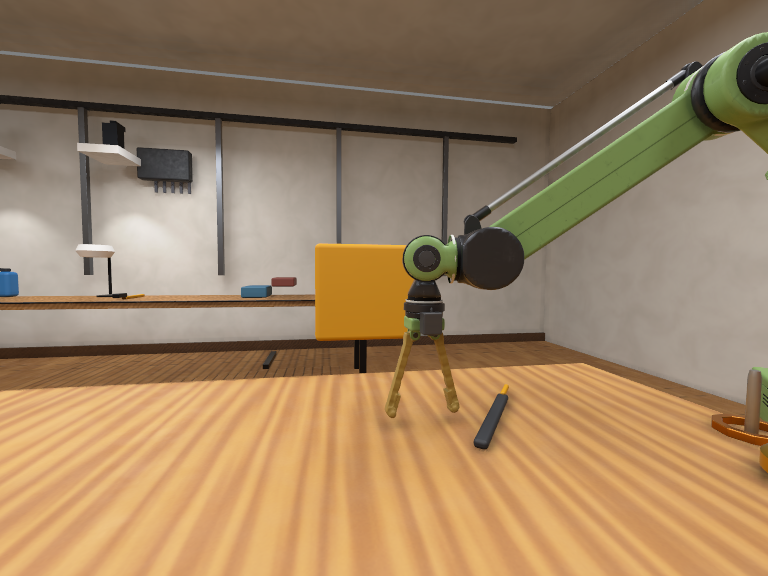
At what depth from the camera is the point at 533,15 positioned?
3.234m

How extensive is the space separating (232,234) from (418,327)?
164.15 inches

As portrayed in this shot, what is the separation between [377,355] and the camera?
4046mm

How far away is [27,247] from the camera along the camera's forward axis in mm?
3799

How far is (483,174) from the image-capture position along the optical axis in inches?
185.00

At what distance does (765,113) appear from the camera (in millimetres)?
483

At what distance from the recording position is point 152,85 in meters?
3.931

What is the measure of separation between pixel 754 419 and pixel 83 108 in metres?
5.443

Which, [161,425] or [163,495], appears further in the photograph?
[161,425]

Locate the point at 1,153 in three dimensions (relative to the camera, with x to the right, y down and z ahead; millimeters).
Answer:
(-3899, -1371, 3428)

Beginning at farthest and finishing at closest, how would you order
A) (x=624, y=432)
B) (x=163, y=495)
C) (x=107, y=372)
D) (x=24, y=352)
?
(x=24, y=352)
(x=107, y=372)
(x=624, y=432)
(x=163, y=495)

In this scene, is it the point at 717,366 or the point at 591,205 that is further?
the point at 717,366

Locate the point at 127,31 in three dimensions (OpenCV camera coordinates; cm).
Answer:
(-266.0, -266.0, 348.8)

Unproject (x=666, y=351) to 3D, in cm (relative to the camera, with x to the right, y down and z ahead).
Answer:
(268.7, 60.4, 319.9)

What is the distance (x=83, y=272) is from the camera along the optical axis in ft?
12.822

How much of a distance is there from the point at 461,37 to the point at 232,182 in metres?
3.056

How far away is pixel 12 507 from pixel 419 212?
447.5 cm

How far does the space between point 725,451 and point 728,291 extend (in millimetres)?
3179

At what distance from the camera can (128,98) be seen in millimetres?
3895

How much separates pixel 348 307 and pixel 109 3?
4025mm

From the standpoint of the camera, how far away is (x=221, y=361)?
3.738 meters

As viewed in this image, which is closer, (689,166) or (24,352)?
(689,166)

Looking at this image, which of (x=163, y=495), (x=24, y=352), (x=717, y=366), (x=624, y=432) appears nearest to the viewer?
(x=163, y=495)
